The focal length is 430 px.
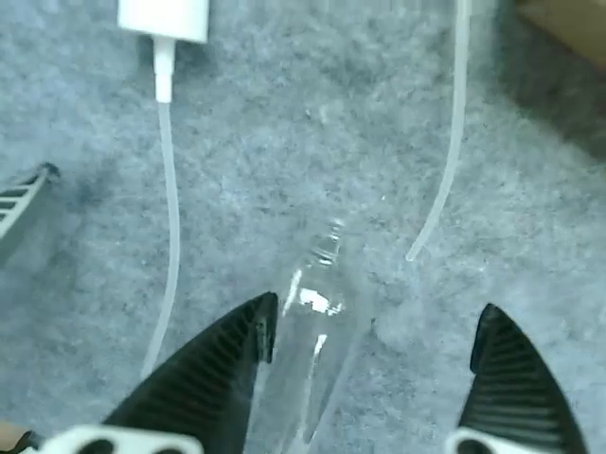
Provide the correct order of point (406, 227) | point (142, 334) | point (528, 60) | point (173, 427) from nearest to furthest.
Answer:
point (173, 427) < point (528, 60) < point (406, 227) < point (142, 334)

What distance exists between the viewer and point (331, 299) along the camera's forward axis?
0.161 metres

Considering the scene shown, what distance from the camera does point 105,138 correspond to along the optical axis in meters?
0.139

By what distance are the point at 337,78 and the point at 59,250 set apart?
116mm

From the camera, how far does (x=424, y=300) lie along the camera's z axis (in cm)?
16.0

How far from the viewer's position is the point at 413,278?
0.157 meters

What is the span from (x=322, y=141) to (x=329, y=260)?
0.044 metres

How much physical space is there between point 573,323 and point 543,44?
0.336 feet

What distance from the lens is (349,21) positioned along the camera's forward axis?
12.3 cm

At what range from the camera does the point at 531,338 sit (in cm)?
16.6

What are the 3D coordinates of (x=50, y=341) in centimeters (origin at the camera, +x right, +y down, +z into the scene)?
(-10.6, 4.6, 17.3)

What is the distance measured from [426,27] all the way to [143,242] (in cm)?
11.7

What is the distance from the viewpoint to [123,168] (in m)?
0.143

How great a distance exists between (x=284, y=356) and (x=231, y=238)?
0.055 meters

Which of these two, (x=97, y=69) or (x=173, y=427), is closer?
(x=173, y=427)

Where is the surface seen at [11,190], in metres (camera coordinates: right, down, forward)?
(-0.085, -0.010, 0.120)

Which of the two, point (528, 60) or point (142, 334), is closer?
point (528, 60)

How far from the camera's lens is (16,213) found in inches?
4.59

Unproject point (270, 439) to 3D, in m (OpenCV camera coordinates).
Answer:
(-0.019, 0.095, 0.192)

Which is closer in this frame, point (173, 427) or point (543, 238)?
point (173, 427)

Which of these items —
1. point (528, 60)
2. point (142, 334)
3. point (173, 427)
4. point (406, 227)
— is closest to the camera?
point (173, 427)

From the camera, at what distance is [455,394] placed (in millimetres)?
179

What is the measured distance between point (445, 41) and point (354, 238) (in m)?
0.068
